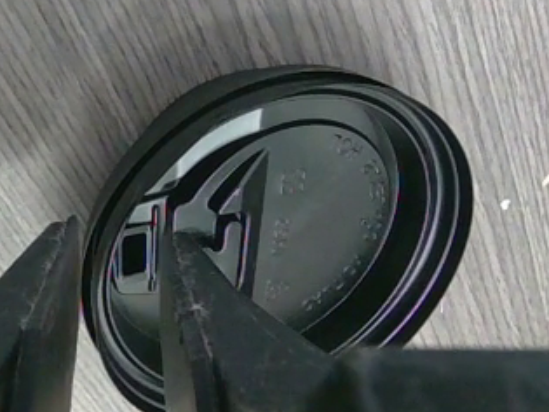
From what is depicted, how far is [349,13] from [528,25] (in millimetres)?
53

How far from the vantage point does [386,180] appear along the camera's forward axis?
191 mm

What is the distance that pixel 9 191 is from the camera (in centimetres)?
16.0

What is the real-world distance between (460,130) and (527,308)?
2.99 inches

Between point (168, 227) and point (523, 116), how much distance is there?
10.8cm

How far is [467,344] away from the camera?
25.4 centimetres

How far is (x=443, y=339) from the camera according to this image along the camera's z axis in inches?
9.73

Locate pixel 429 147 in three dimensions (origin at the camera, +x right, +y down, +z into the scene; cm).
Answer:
(3.3, -1.3, 17.7)

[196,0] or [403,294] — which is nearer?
[196,0]

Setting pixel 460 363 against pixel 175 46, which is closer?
pixel 460 363

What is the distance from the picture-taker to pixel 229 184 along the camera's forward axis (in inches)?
6.52

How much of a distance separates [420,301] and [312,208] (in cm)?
3.9

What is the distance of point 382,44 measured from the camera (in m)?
0.186

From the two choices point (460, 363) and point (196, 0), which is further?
point (196, 0)

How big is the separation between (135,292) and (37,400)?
0.095 m

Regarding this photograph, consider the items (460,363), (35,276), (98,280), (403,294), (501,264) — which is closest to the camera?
(460,363)

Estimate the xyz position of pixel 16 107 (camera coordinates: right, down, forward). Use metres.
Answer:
(-0.054, -0.021, 0.152)

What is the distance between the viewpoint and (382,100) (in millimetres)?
164

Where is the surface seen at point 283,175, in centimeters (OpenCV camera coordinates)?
(0.1, -0.7, 17.4)

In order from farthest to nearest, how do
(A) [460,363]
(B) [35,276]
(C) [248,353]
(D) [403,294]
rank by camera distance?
1. (D) [403,294]
2. (B) [35,276]
3. (C) [248,353]
4. (A) [460,363]

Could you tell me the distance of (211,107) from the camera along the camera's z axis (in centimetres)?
15.0

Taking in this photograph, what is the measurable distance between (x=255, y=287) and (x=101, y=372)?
4.7cm

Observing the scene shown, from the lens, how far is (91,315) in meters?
0.159
